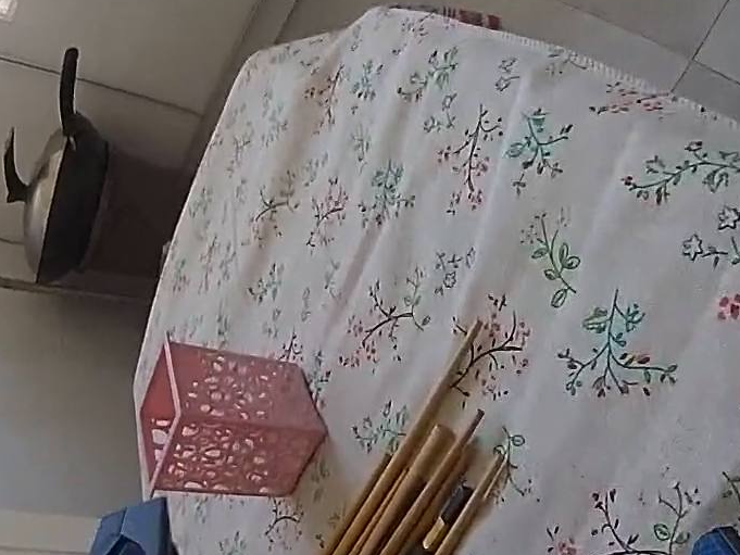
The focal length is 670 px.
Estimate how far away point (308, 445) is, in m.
0.42
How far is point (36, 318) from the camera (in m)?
1.14
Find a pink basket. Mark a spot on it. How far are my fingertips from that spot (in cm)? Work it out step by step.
Where the fingertips would meet: at (427, 539), depth ≈ 12.9 cm
Pink basket: at (229, 424), depth ≈ 38.2 cm
Forward = object depth - fingertip depth = 38.2 - 12.9 = 25.3 cm
Right of the fingertips ≈ -11.4 cm
Down from the fingertips ≈ 0.4 cm
Distance = sqrt(forward^2 + right^2 + down^2) = sqrt(25.3^2 + (-11.4)^2 + 0.4^2) = 27.8 cm
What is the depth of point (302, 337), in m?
0.47
